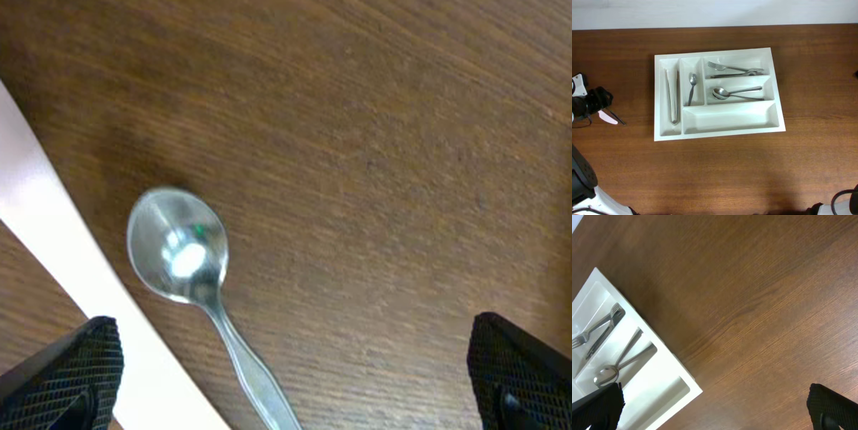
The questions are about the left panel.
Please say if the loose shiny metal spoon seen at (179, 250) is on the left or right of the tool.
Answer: Left.
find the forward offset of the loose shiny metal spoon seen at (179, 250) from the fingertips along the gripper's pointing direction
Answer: Around 1.6 inches.
